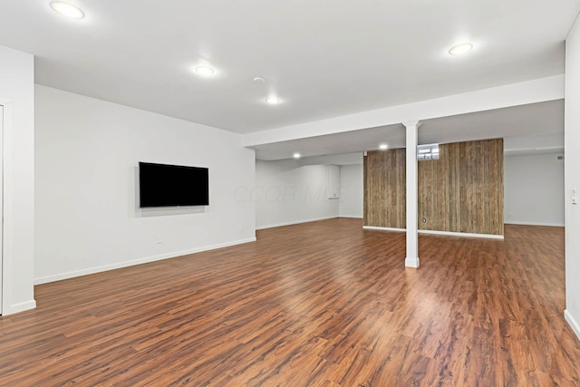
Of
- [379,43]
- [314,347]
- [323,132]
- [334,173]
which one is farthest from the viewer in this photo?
[334,173]

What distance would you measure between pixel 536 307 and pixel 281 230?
7054mm

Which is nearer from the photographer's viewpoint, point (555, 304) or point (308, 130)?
point (555, 304)

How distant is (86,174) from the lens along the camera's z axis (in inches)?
169

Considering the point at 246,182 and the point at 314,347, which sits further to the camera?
the point at 246,182

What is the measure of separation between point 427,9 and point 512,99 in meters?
2.46

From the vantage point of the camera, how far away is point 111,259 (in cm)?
456

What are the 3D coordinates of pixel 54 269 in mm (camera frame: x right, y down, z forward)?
(-3311, 1072, 3965)

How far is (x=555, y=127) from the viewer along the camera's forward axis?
5.13m

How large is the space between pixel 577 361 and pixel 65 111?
618 cm

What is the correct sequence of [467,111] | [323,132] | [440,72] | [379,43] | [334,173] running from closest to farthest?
[379,43], [440,72], [467,111], [323,132], [334,173]

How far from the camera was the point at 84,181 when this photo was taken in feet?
14.0

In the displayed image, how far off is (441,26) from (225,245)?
557cm

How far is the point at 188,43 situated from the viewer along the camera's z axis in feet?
9.07

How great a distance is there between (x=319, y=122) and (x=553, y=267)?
4.55 meters

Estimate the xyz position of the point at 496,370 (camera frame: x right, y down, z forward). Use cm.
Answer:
(141, 121, 192)

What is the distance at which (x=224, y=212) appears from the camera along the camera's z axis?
650 cm

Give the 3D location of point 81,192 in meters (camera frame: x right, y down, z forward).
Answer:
(-3.13, -0.01, 4.22)

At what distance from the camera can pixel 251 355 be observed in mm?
2121

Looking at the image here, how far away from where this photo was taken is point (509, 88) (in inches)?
150

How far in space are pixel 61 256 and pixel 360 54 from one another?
15.7ft

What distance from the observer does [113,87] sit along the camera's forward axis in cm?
391

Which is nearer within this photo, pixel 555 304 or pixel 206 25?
pixel 206 25
